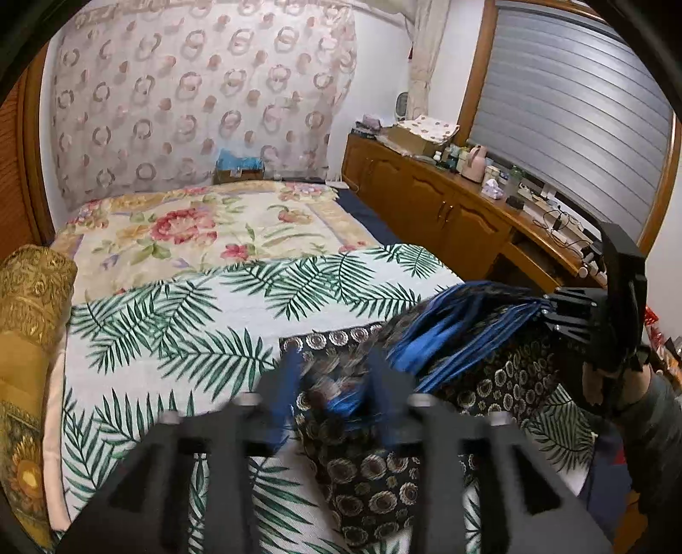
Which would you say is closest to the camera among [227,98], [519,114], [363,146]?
[519,114]

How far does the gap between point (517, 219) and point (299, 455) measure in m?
1.35

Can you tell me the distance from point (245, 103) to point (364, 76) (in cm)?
95.8

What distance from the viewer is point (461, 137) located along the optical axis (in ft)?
4.87

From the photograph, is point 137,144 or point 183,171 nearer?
point 137,144

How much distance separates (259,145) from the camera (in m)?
1.65

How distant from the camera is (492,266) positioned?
1.15 meters

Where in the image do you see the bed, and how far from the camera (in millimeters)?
(171, 324), 218 millimeters

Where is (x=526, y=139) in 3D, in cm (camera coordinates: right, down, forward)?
(119.5, -91.2, 109.9)

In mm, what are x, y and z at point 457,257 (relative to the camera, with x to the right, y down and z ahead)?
(682, -164, 1327)

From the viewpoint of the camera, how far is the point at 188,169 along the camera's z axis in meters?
1.50

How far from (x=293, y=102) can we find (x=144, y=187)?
121.3 cm

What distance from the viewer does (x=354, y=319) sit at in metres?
0.28

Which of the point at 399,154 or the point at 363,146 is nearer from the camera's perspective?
the point at 399,154

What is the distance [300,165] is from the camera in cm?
189.1

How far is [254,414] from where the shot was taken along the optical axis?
0.07 metres

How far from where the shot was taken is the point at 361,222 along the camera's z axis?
110.9 centimetres

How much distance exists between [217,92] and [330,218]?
1.26m
